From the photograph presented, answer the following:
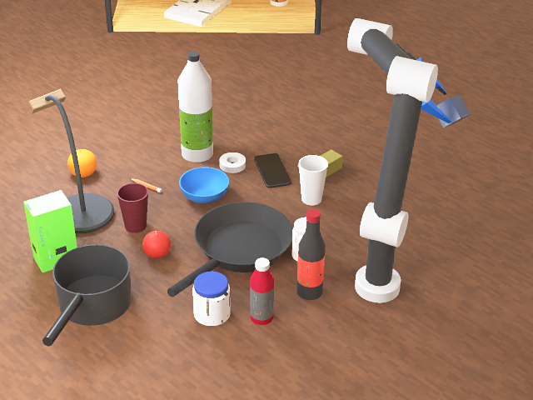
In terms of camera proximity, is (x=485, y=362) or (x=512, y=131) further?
(x=512, y=131)

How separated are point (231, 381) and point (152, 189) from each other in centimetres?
69.7

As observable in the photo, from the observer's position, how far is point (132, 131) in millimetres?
2791

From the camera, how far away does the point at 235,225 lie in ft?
8.041

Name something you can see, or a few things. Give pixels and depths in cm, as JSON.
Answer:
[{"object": "bottle", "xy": [311, 259], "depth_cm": 216.9}]

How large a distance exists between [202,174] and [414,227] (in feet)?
1.870

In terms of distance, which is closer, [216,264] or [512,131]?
[216,264]

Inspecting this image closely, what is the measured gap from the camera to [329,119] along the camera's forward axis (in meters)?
2.852

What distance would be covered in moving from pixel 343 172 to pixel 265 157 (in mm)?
218

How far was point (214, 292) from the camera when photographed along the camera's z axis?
6.937ft

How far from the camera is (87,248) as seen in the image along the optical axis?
2246 mm

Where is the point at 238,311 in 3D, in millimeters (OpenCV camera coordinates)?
(-63, 252, 2212)

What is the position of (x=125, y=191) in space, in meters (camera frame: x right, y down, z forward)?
(-0.349, -0.022, 2.414)

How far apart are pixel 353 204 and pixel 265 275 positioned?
507 mm

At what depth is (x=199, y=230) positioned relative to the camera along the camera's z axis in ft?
7.827

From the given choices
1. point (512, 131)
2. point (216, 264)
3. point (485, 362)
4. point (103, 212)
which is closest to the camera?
point (485, 362)

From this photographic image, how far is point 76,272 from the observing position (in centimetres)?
226.7

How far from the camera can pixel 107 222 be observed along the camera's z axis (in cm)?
244.6
